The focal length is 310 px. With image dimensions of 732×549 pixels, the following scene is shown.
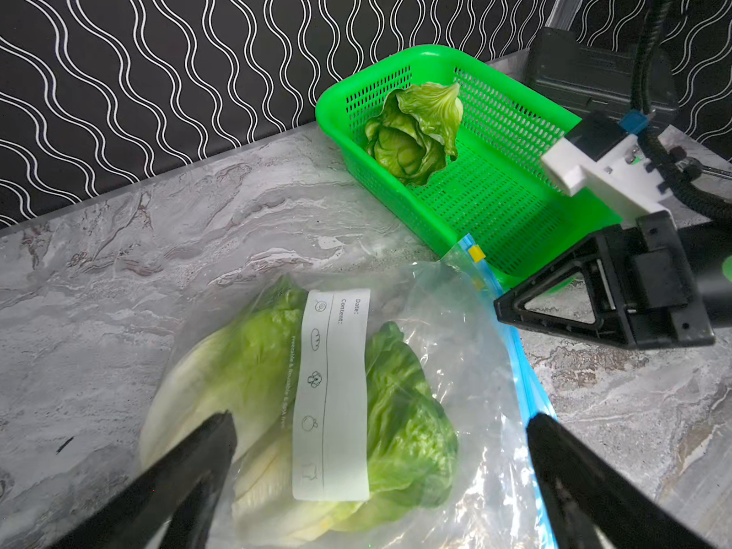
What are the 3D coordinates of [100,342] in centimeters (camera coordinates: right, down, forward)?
(-29.8, 7.1, 36.8)

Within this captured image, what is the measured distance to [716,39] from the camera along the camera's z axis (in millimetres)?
454

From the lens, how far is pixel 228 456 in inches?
4.08

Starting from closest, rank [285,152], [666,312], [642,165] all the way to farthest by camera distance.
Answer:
[666,312], [642,165], [285,152]

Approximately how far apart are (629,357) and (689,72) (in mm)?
536

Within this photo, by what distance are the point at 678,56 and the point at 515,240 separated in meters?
0.495

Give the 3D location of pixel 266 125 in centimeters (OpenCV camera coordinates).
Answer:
(-16.5, -23.6, 51.5)

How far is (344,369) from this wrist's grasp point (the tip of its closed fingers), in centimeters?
13.4

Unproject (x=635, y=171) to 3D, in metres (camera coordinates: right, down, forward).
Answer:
(0.179, -0.064, 0.190)

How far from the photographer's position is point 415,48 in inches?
17.76

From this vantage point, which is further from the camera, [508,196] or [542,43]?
[542,43]

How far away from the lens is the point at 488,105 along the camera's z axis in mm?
450

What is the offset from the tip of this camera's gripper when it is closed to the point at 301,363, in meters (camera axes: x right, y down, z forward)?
(-0.053, 0.015, 0.136)

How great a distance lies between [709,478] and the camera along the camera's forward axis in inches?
11.07

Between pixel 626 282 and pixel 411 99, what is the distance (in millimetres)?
314

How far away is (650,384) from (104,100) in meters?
0.738

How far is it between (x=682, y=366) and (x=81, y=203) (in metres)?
0.805

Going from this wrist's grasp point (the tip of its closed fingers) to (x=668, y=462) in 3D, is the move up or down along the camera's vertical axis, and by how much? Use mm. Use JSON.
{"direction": "down", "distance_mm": 125}

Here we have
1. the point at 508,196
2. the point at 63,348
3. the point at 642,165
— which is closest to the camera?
the point at 642,165

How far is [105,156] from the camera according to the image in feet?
1.538

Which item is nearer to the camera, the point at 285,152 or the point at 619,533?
the point at 619,533

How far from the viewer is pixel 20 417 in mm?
336

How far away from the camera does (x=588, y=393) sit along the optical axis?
320 millimetres

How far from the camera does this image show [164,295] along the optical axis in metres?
0.392

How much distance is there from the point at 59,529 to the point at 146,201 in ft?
1.169

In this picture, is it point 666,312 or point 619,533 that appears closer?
point 619,533

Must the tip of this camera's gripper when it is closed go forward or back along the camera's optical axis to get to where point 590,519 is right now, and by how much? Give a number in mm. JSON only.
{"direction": "back", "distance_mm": 25}
